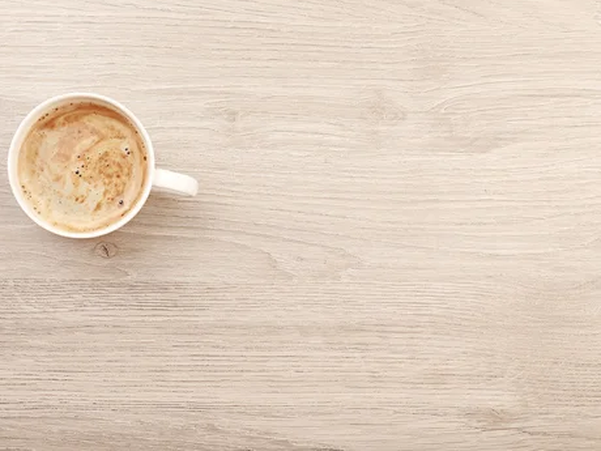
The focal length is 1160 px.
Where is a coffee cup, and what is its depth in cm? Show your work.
Location: (93, 167)
Edges: (8, 153), (197, 183)
Size in pixels = √((197 − 8)² + (183 − 153)²) = 191 px
True size ≈ 11.4 cm
Depth = focal length × true size / size in pixels = 1160 × 11.4 / 191 = 69.2 cm
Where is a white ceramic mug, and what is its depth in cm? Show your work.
Location: (152, 173)
Edges: (11, 144), (197, 190)
Size in pixels = √((197 − 11)² + (190 − 144)²) = 192 px
True size ≈ 11.1 cm
Depth = focal length × true size / size in pixels = 1160 × 11.1 / 192 = 67.1 cm
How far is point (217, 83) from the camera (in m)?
0.712
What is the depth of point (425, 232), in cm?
71.8
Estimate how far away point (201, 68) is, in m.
0.712
